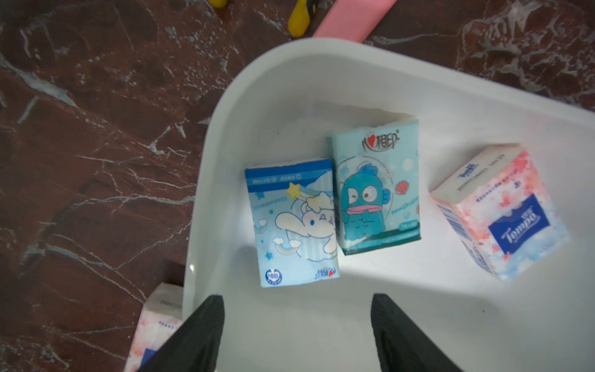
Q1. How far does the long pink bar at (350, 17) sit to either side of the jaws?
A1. Just about 3.3 centimetres to the right.

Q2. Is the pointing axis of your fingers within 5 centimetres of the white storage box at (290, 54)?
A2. no

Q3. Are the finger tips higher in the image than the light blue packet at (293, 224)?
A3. No.

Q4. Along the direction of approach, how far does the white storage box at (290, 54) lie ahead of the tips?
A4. Close to 3.2 centimetres.

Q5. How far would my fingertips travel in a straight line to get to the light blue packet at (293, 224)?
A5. Around 4.1 centimetres, I'd say.

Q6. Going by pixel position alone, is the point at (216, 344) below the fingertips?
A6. Yes.

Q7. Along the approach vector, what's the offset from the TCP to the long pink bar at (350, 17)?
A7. Roughly 9.6 centimetres.

